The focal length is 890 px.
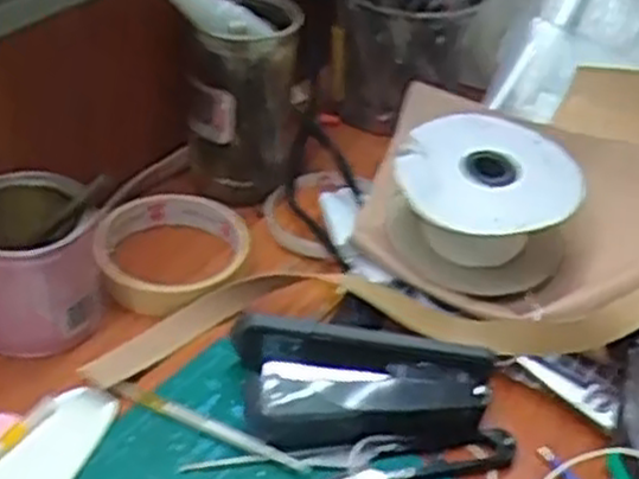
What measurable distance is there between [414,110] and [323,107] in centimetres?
10.5

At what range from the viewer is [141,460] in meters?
0.414

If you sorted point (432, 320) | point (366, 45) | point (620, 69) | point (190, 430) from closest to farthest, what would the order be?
point (190, 430) < point (432, 320) < point (620, 69) < point (366, 45)

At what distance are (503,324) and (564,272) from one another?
69 mm

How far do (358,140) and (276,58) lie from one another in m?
0.135

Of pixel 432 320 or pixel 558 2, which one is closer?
pixel 432 320

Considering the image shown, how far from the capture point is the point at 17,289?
0.440 metres

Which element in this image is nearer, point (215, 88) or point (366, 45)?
point (215, 88)

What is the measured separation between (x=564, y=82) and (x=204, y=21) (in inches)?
8.86

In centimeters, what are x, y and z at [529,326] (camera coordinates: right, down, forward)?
(10.7, 4.4, 45.4)

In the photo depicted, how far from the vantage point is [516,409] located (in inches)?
18.10

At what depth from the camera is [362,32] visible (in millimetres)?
608

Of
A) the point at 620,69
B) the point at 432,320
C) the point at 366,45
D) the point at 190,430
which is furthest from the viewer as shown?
the point at 366,45

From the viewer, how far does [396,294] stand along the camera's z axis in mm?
487

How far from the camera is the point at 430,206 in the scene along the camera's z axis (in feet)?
1.539

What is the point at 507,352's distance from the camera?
0.459 metres

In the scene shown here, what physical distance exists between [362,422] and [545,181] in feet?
0.535

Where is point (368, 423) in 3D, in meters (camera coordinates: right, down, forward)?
(0.024, 0.089, 0.433)

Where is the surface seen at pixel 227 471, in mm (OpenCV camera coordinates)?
(-43, 107, 413)

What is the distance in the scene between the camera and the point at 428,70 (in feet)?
2.060

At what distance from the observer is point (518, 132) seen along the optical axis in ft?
1.690

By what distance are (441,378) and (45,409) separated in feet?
0.626

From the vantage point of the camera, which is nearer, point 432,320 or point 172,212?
point 432,320
